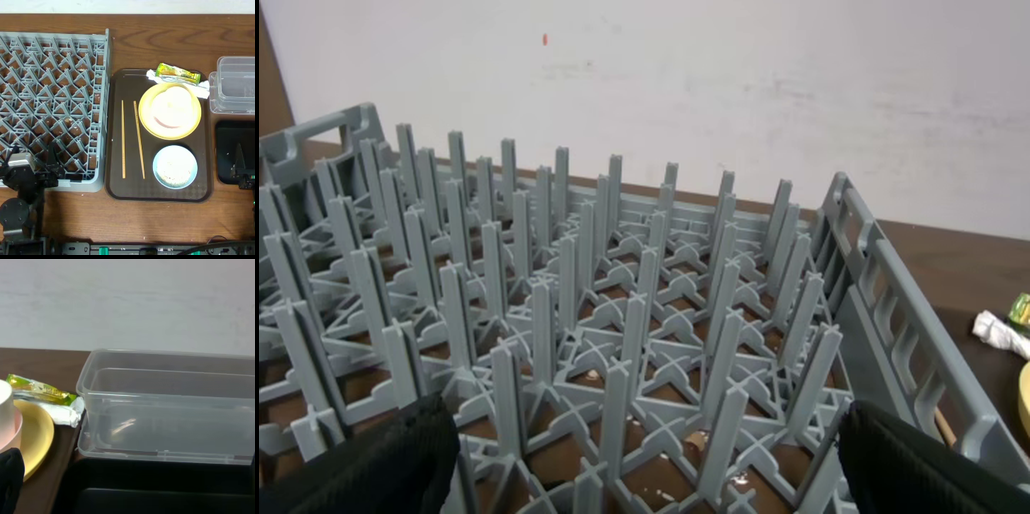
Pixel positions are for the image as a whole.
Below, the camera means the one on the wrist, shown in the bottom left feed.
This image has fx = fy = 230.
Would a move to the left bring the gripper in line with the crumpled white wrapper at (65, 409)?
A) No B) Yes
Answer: B
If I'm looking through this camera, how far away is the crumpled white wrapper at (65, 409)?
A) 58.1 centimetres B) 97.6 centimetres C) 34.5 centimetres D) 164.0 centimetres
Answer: C
